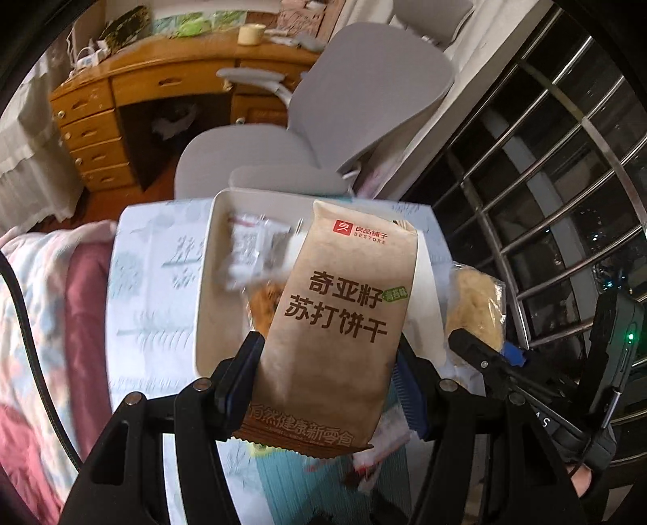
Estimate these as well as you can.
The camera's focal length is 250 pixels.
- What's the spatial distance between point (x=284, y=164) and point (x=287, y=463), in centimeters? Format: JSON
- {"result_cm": 77.6}
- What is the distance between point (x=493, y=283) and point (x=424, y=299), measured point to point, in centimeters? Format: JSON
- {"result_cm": 17.5}
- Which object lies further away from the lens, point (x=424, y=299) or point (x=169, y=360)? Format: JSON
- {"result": "point (x=424, y=299)"}
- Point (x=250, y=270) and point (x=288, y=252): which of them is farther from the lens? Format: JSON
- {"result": "point (x=288, y=252)"}
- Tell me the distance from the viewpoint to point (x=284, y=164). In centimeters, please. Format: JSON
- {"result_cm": 74.0}
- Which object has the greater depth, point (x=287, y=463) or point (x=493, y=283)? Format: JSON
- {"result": "point (x=287, y=463)"}
